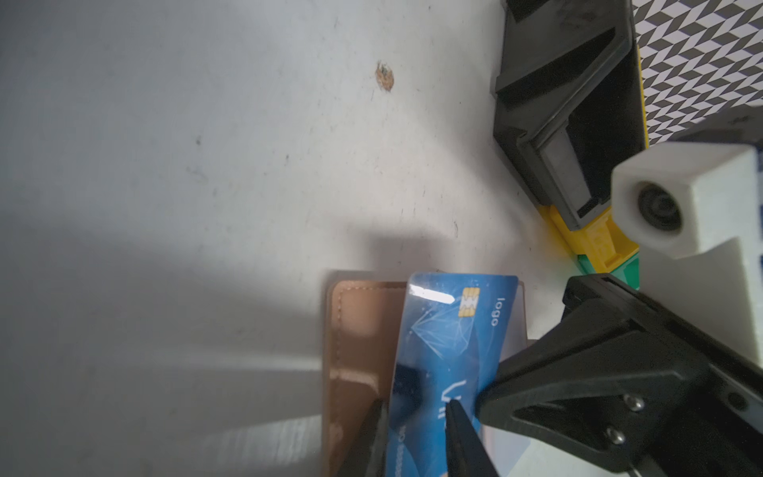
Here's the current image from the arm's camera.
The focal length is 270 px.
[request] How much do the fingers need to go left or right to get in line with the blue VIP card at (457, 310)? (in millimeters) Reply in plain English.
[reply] For the fingers to line up with the blue VIP card at (457, 310), the hand should shift 20 mm to the right.
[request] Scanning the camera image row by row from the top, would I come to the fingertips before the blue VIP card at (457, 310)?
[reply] No.
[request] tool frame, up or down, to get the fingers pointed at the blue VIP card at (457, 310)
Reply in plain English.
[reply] To aim directly at the blue VIP card at (457, 310), the end effector must shift, in its own frame, up.
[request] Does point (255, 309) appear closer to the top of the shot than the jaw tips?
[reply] Yes.
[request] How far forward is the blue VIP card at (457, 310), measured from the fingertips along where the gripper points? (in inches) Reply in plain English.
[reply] Measured along the approach axis, the fingertips are short of the blue VIP card at (457, 310) by 0.7 in.
